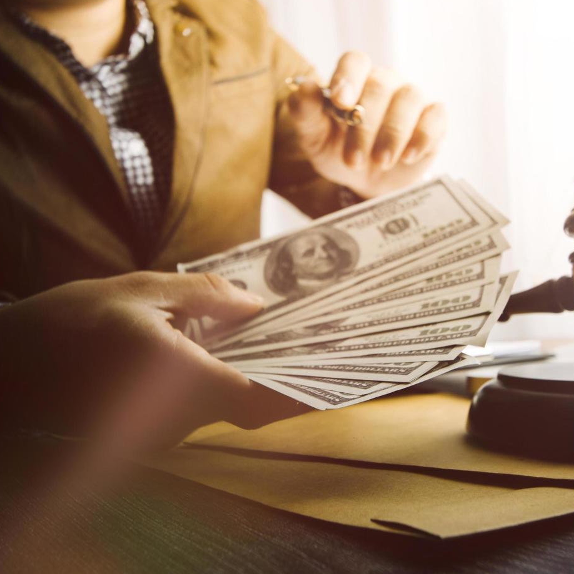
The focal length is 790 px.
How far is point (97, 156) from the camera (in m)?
0.483
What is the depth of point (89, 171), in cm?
49.7
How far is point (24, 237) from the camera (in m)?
0.495
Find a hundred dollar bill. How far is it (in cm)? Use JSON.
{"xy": [346, 247], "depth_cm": 36.1}
